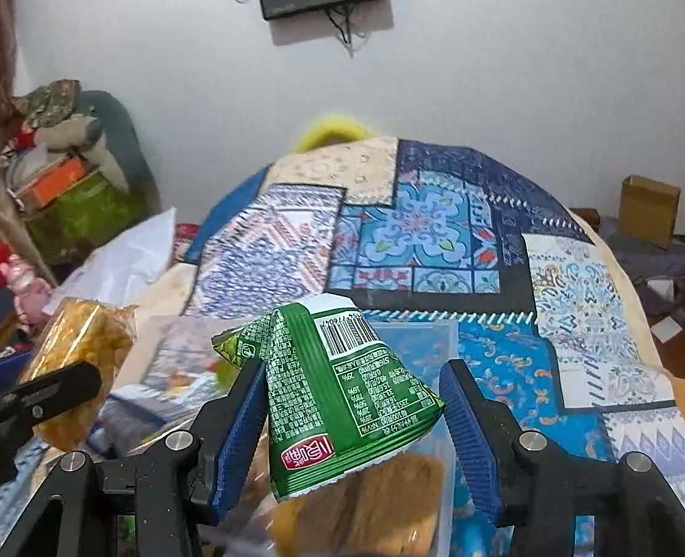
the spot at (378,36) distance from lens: 41 inches
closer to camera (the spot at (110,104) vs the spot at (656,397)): the spot at (656,397)
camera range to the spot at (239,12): 41 inches
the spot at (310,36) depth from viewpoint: 42 inches
